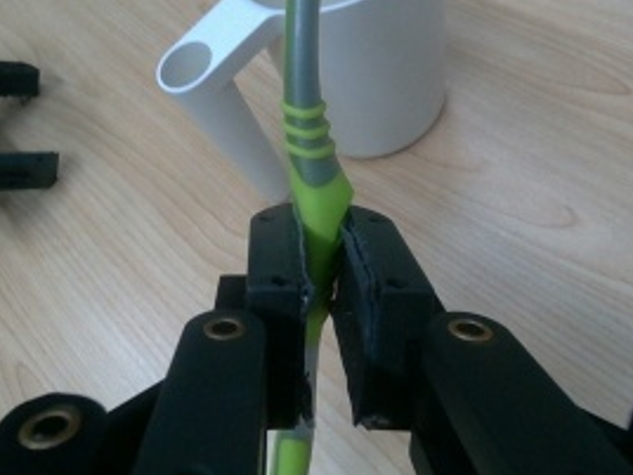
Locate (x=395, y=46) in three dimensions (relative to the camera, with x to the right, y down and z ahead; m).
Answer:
(0.027, -0.067, 0.182)

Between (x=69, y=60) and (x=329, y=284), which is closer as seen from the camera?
(x=329, y=284)

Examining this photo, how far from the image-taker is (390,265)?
0.083m

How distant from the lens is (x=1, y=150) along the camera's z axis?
0.327m

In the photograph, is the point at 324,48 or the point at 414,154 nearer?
the point at 324,48

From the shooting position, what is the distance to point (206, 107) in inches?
6.92

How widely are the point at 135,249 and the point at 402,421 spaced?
8.49 inches

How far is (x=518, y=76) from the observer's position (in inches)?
9.75

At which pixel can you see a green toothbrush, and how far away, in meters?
[310,145], 0.089 meters

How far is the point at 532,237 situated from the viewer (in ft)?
0.715

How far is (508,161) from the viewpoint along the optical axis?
0.233m

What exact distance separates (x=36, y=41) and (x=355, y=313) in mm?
388

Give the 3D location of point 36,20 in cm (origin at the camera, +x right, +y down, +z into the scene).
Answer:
(-21.8, -16.9, 37.5)

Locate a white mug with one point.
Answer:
[357,38]

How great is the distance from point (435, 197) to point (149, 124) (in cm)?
17.5

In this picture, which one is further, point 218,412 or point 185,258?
point 185,258

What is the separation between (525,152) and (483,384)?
0.192 metres

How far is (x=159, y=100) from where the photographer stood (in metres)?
0.307

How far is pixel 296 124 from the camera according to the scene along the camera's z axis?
8.8cm
